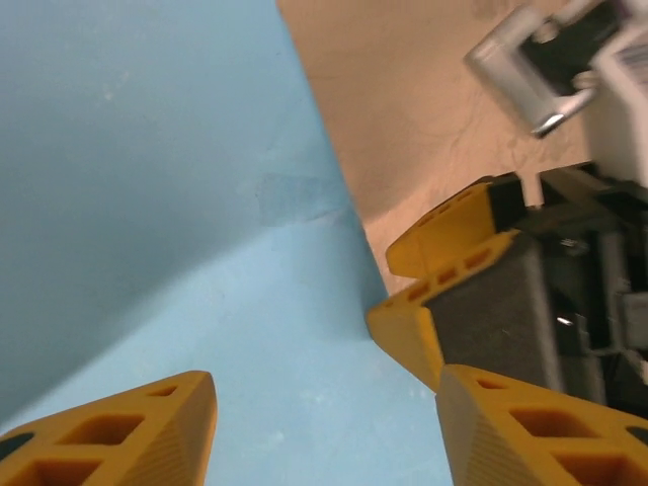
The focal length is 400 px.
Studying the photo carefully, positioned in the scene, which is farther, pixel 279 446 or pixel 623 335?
pixel 279 446

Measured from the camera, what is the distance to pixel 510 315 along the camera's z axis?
0.117 meters

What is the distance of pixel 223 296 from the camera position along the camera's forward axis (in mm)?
123

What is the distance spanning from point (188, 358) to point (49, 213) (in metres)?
0.056

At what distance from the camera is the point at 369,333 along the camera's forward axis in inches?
6.16

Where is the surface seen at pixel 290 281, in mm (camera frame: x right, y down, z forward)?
(-10, 14, 134)

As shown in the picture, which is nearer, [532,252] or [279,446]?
[532,252]

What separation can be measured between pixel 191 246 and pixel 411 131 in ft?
0.677

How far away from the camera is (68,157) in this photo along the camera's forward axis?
0.097m

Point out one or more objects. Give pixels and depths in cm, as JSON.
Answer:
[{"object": "paper", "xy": [152, 183], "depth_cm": 10.8}]

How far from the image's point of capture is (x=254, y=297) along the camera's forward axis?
128 mm

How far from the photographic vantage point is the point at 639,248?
11.1 centimetres

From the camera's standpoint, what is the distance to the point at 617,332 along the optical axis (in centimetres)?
11.5

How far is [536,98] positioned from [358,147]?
5.05 inches

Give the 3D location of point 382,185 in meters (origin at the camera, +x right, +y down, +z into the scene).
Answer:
(0.042, -0.037, 0.265)

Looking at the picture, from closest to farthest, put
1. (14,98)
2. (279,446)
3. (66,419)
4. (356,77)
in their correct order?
(66,419), (14,98), (279,446), (356,77)

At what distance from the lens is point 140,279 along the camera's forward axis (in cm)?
10.9

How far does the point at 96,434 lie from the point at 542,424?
0.268 ft
